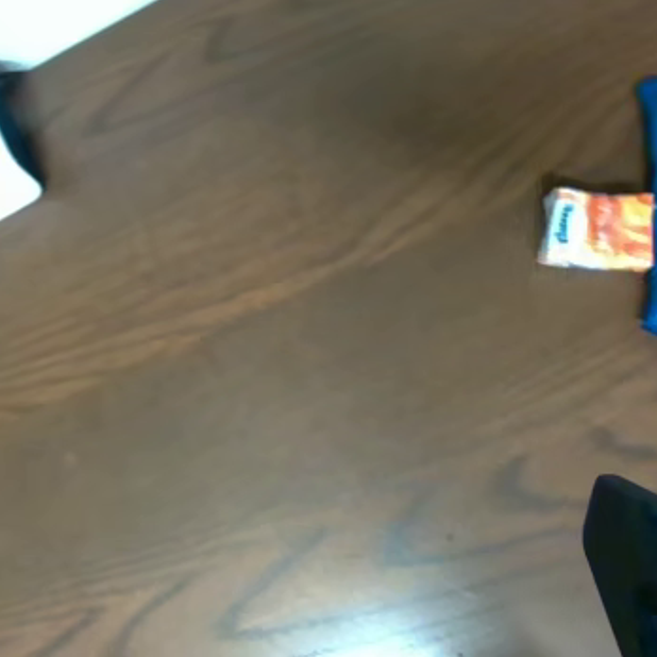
(1) I want to know the distance between the gripper fingertips and the orange sachet. Reply in plain English.
Solution: Close to 17.0 inches.
